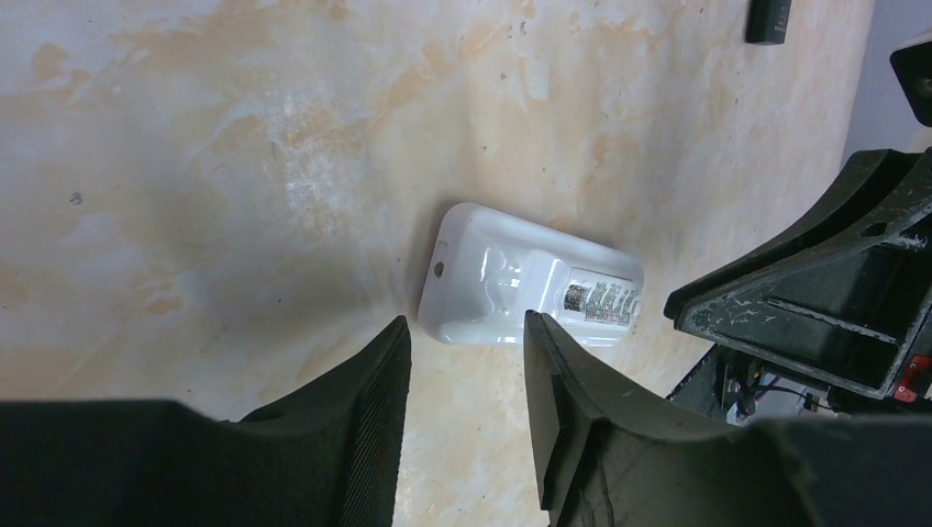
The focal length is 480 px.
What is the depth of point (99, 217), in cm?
10.0
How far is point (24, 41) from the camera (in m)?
0.09
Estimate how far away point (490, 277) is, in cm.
16.1
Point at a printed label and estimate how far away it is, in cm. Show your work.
Pixel: (600, 296)
Edges: (595, 322), (606, 275)
Size in the image = √((606 - 595)² + (322 - 275)²) = 48 px
Real size ≈ 2.1 cm
Distance from the camera = focal length · real size / size in the image = 480 · 2.1 / 48 = 21.0 cm
